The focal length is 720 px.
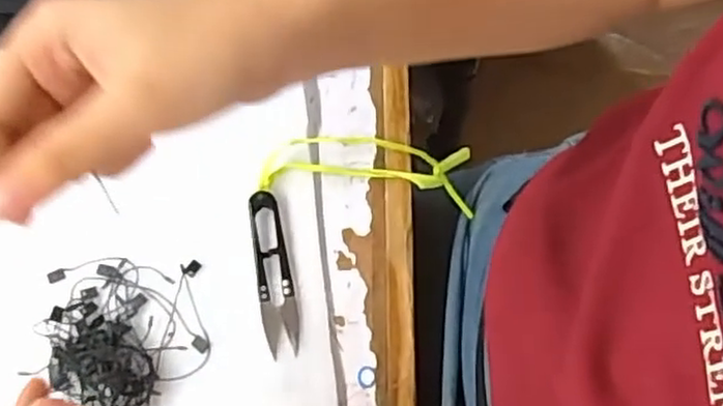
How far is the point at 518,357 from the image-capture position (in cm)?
35.2

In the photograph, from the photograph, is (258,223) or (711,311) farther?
(258,223)

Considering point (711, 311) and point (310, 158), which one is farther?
point (310, 158)

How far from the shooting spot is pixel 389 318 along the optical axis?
1.460ft

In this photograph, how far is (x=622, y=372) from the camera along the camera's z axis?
0.307 m

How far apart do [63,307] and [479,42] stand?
30.1 centimetres

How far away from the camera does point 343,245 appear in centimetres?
46.1

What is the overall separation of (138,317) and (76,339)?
39 mm

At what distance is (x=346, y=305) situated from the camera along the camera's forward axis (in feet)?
1.475

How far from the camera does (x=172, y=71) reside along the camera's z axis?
23.2cm

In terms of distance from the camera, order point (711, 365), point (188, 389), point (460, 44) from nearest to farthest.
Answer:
1. point (711, 365)
2. point (460, 44)
3. point (188, 389)

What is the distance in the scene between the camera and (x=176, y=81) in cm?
23.4

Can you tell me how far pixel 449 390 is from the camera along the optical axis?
1.469ft

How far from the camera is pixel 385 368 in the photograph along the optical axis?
0.435 m

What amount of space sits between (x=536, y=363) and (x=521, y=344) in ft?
0.046

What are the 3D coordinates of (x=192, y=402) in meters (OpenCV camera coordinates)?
(-0.101, 0.119, 0.428)

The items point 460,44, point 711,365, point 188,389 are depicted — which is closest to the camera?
point 711,365

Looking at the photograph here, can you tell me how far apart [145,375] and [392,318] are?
0.502 ft

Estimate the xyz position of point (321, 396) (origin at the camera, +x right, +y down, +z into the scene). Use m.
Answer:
(-0.024, 0.116, 0.430)

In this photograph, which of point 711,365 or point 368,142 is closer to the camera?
point 711,365

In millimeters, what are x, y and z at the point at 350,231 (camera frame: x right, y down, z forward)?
(-7, 18, 464)

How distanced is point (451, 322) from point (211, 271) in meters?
0.159

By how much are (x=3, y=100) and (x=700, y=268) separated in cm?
26.9
